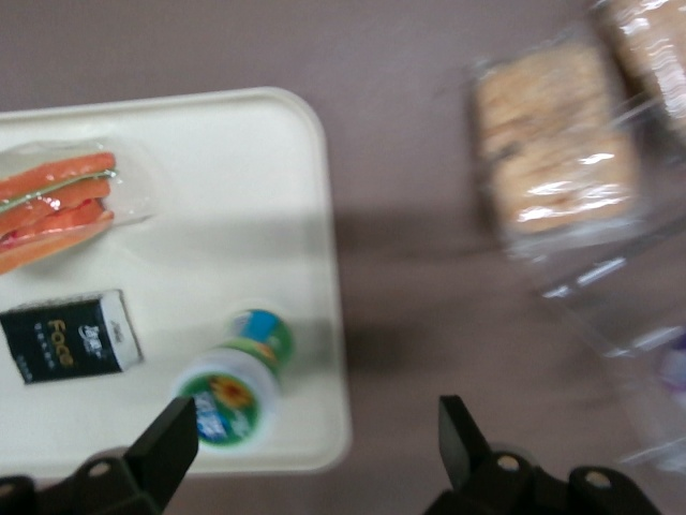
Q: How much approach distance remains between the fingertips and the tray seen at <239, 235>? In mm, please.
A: 130 millimetres
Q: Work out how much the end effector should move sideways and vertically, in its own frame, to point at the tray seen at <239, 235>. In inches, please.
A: left 2.5 inches, then up 2.1 inches
